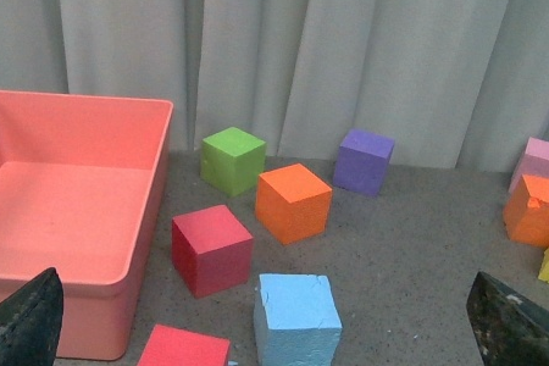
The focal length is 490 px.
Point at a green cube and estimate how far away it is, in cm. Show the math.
Location: (233, 154)
Edge pixels: (217, 186), (244, 132)
Span in pixels = sqrt((244 - 217)^2 + (186 - 132)^2) = 60 px
Physical span: about 8.2 cm
Distance = focal length * physical span / span in pixels = 490 * 8.2 / 60 = 67.0 cm
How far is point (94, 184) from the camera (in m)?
0.64
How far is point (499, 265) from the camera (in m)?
0.55
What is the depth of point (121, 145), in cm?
65.5
